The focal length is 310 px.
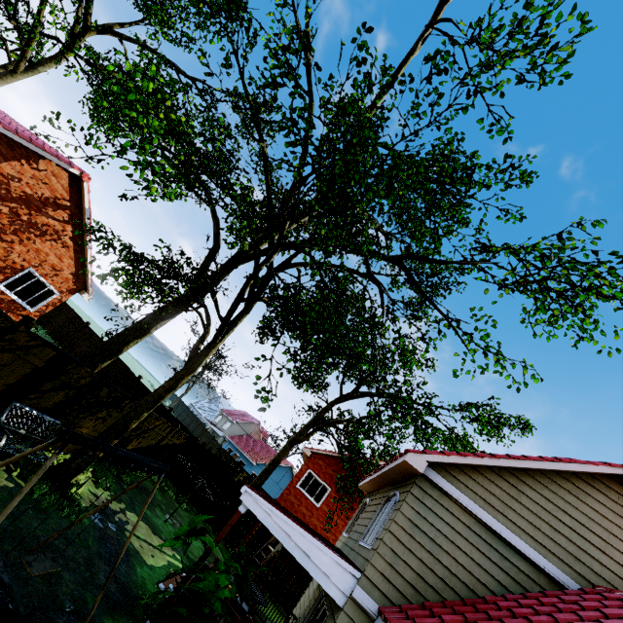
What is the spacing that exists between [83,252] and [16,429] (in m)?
10.8

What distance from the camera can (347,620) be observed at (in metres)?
6.36

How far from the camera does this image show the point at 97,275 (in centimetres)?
826

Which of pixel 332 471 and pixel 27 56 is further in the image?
pixel 27 56

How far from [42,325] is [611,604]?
30591mm

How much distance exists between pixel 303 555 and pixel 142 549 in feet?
17.3

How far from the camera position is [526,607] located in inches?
229

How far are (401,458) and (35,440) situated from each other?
1009 cm

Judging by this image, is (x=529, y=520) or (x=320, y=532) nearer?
(x=529, y=520)

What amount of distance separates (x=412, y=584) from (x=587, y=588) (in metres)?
3.59

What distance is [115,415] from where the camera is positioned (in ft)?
35.1

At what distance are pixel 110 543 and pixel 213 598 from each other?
3889mm

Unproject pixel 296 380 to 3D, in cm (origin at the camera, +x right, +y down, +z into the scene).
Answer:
(-28, 126, 572)

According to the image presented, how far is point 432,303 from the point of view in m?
11.6

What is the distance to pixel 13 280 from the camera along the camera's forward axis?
1363 cm

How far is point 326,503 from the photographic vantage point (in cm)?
2117

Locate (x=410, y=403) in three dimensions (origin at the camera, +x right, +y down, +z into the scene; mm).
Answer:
(3851, 3585, 12141)

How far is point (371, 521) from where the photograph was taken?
9375mm

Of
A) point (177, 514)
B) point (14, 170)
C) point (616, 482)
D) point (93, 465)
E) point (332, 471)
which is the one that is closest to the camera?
point (616, 482)

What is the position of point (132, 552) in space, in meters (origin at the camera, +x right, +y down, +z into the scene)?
(-4.83, 6.51, 8.42)

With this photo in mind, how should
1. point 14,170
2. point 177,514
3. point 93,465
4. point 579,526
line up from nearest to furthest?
point 579,526 < point 93,465 < point 14,170 < point 177,514

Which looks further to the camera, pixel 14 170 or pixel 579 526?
pixel 14 170

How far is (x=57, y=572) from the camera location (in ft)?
19.0
